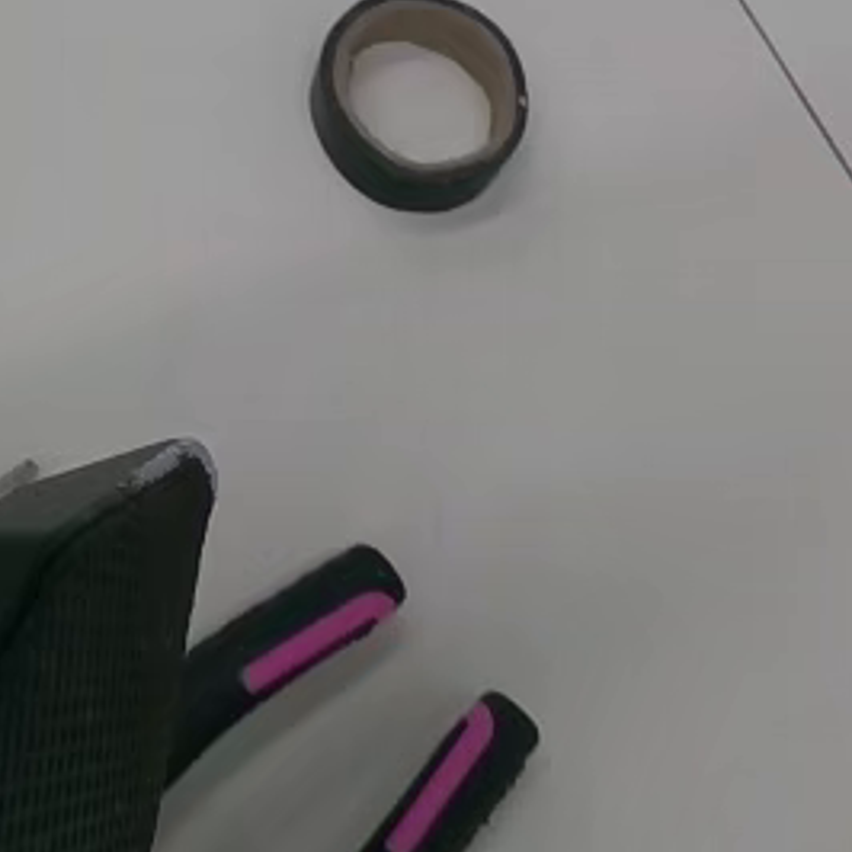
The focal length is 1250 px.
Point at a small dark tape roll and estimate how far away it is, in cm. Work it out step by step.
Pixel: (434, 24)
Edges: (312, 100), (526, 100)
Size in the image = 526 − 312 = 214 px
Real size ≈ 4.1 cm
Depth = focal length × real size / size in the image = 1250 × 4.1 / 214 = 23.9 cm
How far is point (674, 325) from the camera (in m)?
0.246
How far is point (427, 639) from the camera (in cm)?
20.6
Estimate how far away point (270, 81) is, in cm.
23.3
